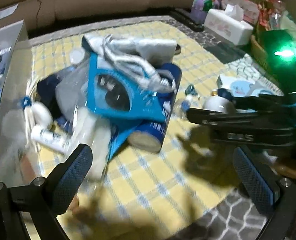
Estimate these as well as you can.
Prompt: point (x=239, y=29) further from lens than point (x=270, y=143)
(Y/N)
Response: Y.

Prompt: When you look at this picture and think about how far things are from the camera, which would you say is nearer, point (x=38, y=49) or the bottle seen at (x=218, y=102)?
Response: The bottle seen at (x=218, y=102).

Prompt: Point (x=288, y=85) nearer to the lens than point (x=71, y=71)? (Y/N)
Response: Y.

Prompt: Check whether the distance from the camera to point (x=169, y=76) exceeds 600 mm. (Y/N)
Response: N.

